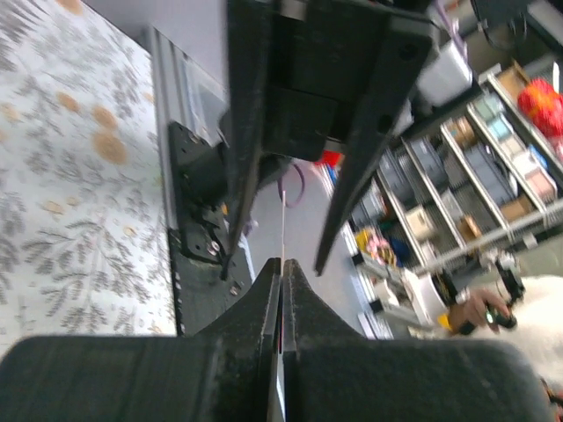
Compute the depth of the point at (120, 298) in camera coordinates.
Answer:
30.6 cm
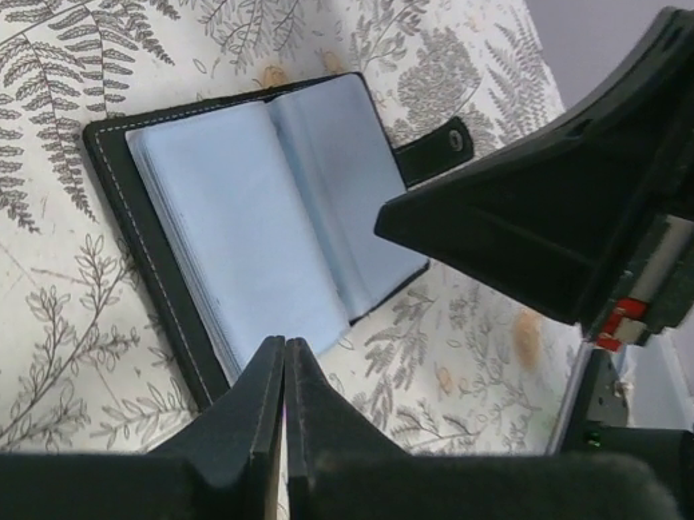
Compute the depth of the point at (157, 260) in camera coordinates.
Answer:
17.3 cm
